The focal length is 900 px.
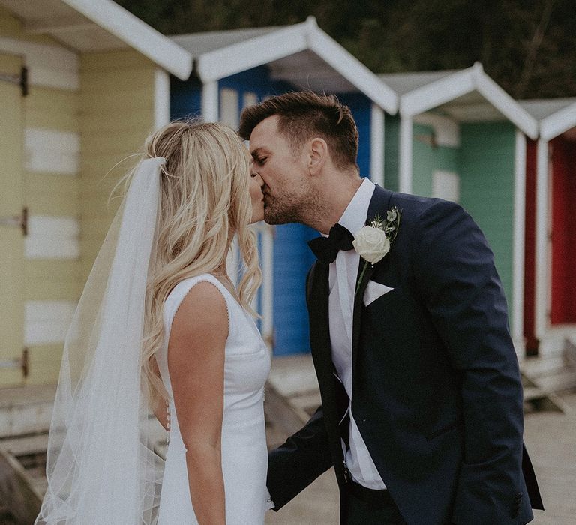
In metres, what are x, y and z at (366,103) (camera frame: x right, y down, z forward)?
(0.71, -1.43, 8.12)

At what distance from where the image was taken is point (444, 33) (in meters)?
21.3

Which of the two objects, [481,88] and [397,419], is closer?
[397,419]

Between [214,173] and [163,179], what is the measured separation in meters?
0.17

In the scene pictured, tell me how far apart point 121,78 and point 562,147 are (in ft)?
24.0

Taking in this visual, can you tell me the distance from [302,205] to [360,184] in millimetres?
194

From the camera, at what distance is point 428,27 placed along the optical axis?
69.3 ft

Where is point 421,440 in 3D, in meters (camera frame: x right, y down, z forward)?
(0.37, 0.49, 2.49)

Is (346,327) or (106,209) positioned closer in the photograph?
(346,327)

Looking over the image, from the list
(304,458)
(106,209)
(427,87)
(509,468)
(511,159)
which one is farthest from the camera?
(511,159)

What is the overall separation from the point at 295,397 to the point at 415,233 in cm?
514

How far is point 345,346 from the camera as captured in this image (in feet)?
8.87

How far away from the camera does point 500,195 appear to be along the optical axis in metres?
10.1

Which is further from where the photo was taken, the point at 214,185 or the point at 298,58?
the point at 298,58

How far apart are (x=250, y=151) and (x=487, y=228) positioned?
7516 millimetres

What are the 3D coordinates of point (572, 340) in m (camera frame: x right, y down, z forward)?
(3.31, 0.91, 10.48)

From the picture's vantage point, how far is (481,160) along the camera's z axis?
10.2 metres

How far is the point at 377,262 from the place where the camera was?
8.38 feet

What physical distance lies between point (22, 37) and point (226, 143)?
14.3 feet

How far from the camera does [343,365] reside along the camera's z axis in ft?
8.96

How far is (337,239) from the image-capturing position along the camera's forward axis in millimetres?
2730

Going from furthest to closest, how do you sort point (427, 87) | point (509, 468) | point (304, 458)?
1. point (427, 87)
2. point (304, 458)
3. point (509, 468)

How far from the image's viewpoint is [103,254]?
2.87 m
